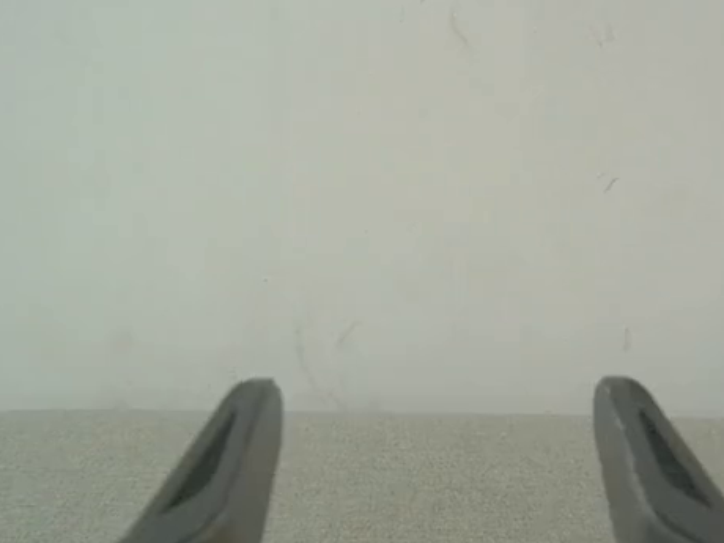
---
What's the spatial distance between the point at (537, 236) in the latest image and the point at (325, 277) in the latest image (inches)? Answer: 6.6
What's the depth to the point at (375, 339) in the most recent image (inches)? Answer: 24.7
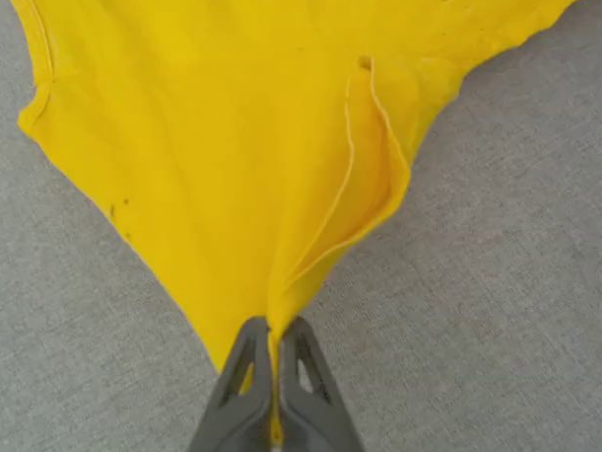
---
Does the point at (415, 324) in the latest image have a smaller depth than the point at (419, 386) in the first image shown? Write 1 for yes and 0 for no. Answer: 1
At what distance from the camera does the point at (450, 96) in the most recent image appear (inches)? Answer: 8.8
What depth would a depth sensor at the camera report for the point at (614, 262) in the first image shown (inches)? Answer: 22.9
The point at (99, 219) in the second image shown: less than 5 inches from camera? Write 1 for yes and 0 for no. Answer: 0
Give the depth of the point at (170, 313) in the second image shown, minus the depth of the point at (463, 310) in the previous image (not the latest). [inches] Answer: -16.1
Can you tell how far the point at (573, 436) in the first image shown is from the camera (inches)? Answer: 16.5
